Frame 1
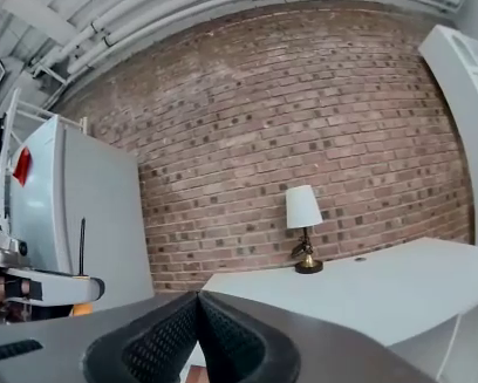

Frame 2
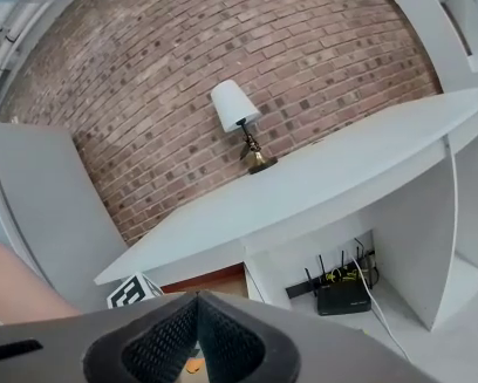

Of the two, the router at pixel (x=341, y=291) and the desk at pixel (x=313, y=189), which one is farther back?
The router.
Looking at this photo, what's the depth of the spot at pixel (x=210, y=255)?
Approximately 33.0 cm.
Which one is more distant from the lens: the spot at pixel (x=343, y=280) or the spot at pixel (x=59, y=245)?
The spot at pixel (x=343, y=280).
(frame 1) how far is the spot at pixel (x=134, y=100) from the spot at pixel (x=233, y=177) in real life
Approximately 99.2 cm.
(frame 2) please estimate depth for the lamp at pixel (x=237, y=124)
Approximately 71.8 cm.
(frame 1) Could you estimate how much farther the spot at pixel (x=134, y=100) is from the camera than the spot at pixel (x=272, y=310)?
Approximately 104.8 cm.
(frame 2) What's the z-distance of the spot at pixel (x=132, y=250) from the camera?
Approximately 43.4 cm.
